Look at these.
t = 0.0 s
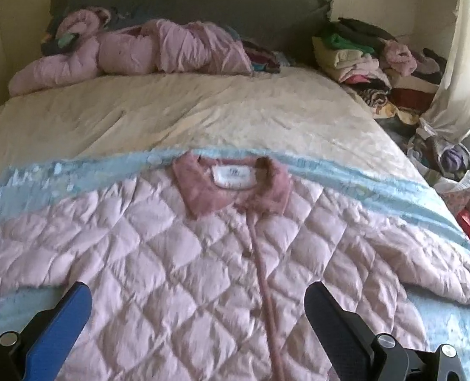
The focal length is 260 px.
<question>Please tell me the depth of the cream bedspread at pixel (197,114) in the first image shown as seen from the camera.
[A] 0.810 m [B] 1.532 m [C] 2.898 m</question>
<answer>[A] 0.810 m</answer>
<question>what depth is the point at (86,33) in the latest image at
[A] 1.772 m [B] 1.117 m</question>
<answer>[B] 1.117 m</answer>
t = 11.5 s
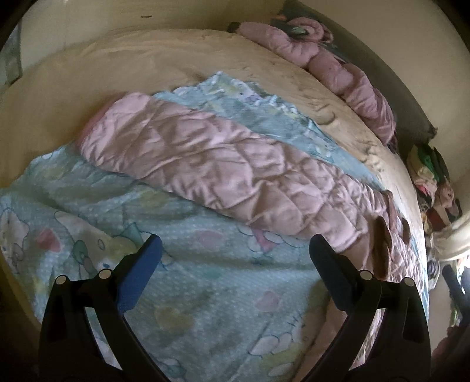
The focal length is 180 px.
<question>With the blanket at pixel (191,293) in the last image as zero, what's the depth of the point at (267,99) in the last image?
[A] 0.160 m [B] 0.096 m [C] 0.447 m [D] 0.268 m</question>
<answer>[D] 0.268 m</answer>
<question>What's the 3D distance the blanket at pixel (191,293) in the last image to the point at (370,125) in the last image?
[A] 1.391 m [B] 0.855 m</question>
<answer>[A] 1.391 m</answer>
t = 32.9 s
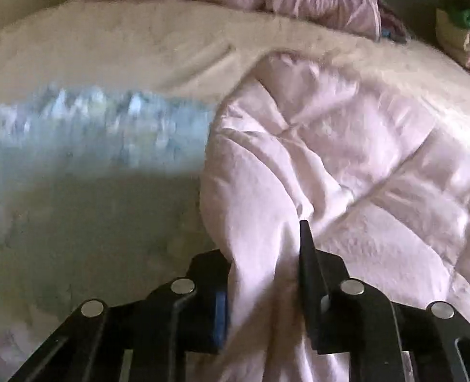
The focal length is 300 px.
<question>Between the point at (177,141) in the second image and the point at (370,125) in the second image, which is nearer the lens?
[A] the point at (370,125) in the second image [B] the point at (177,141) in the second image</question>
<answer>[B] the point at (177,141) in the second image</answer>
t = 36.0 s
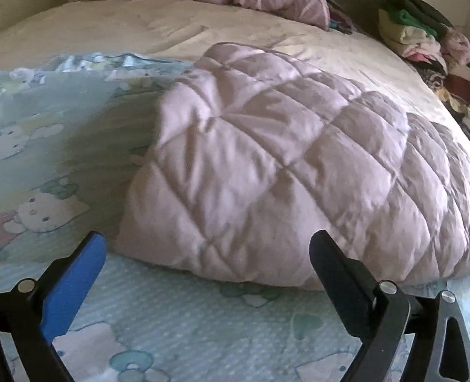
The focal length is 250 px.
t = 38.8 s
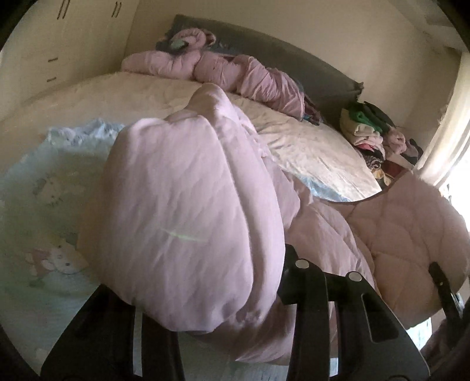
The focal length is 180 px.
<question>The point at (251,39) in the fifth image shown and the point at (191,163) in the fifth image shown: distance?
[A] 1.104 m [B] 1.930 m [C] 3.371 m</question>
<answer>[B] 1.930 m</answer>
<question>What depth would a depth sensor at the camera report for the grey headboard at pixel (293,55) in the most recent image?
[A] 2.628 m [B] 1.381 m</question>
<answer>[B] 1.381 m</answer>
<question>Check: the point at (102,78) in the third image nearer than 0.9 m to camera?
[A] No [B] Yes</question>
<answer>[B] Yes</answer>
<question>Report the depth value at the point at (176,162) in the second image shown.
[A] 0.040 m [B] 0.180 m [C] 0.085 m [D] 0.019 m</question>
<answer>[B] 0.180 m</answer>
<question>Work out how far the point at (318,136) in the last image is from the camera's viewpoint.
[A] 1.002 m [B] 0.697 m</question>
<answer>[A] 1.002 m</answer>
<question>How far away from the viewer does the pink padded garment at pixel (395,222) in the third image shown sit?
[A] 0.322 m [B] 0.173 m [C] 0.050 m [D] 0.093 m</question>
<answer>[B] 0.173 m</answer>
